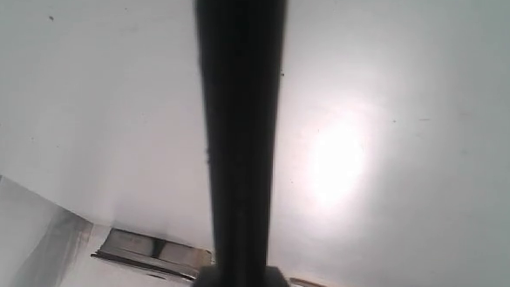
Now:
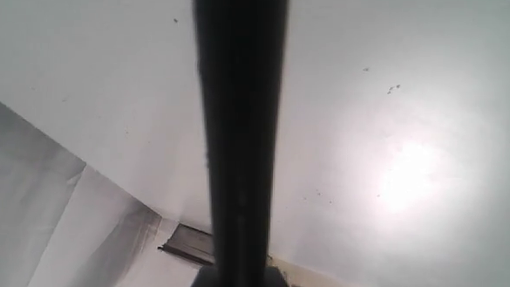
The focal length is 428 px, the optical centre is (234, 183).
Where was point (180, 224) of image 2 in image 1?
[112, 229]
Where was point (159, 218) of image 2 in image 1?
[90, 225]
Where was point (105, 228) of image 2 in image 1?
[31, 240]
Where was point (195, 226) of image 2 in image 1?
[129, 229]
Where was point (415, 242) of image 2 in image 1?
[337, 224]
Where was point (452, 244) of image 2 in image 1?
[369, 223]
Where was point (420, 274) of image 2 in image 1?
[347, 253]
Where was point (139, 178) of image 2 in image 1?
[61, 185]
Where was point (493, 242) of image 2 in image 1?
[404, 218]
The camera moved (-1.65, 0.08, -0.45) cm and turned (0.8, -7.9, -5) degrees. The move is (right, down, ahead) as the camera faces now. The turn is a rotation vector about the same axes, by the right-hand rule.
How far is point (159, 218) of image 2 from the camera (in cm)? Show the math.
Same point in image 1: (90, 225)
Lens distortion: small
Without the rotation = (90, 225) rotated by (-0.8, 7.9, 5) degrees = (150, 220)
Parallax in x = 150 - 159 = -9 px, too small to triangulate
Estimated depth ≈ 104.1 cm
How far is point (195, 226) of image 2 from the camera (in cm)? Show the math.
Same point in image 1: (129, 229)
Lens distortion: small
Without the rotation = (129, 229) rotated by (-0.8, 7.9, 5) degrees = (186, 227)
Parallax in x = 186 - 195 = -9 px, too small to triangulate
Estimated depth ≈ 85.2 cm
